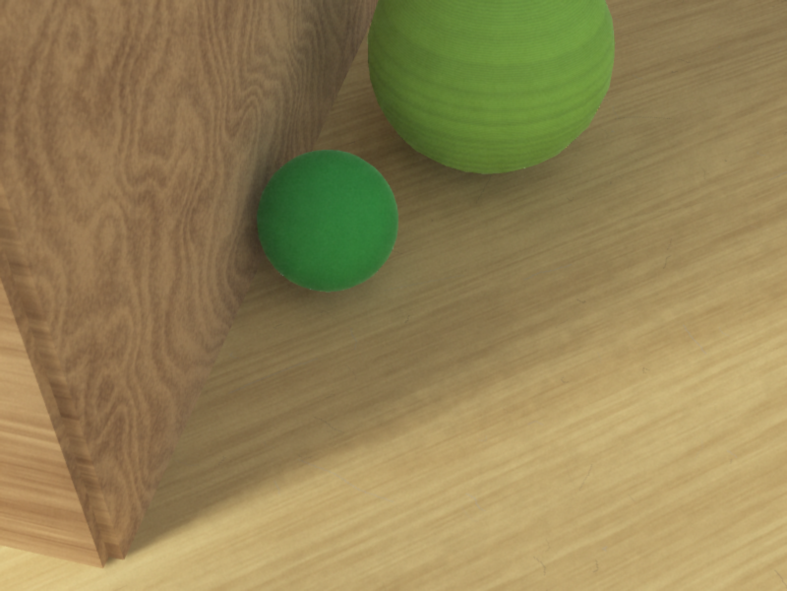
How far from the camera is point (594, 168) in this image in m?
0.390

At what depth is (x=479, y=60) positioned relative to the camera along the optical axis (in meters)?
0.334

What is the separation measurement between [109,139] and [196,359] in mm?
94

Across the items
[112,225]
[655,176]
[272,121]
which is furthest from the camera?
[655,176]

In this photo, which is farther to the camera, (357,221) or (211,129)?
(357,221)

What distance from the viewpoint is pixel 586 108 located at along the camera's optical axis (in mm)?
355

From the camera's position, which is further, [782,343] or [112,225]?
[782,343]

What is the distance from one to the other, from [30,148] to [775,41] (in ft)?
1.099

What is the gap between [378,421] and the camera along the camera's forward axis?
31.4 cm

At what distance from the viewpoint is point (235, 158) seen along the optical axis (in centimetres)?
31.4

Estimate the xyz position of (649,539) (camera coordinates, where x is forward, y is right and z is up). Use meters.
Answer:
(0.289, 0.066, -0.063)

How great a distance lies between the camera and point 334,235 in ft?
1.046

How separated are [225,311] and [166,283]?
5.3 centimetres

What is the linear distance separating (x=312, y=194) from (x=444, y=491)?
9.1 cm

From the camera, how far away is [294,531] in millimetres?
290

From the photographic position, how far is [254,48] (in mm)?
313

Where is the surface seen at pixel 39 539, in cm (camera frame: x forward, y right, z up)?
(27.8, -8.8, -6.1)
